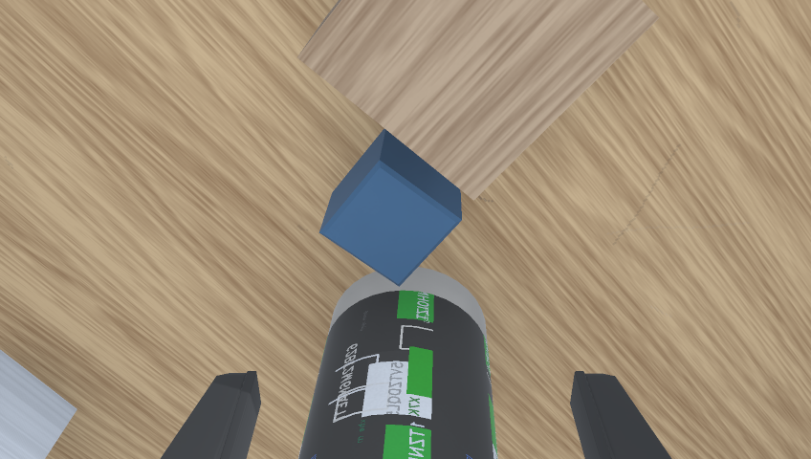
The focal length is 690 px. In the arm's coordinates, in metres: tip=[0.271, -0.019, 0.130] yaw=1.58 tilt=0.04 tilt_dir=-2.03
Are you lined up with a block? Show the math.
Block: pixel (391, 209)
Going straight down, the gripper lands at: (423, 222)
Offset right in the image: about -0.009 m
Offset up in the image: about 0.004 m
Image right, in the arm's axes = (cos(yaw), sin(yaw)) = (cos(1.58), sin(1.58)) = (-0.009, 1.000)
Image up, in the arm's axes = (-sin(yaw), cos(yaw)) = (-1.000, -0.009)
Move = offset right * image right + offset up * image up = -0.009 * (-0.009, 1.000) + 0.004 * (-1.000, -0.009) = (-0.004, -0.009) m
Goal = tip + move = (0.271, -0.019) + (-0.004, -0.009) = (0.267, -0.028) m
Length of the move = sqrt((-0.004)^2 + (-0.009)^2) = 0.010 m
Lined up (within 0.02 m)? 0.010 < 0.02, so yes
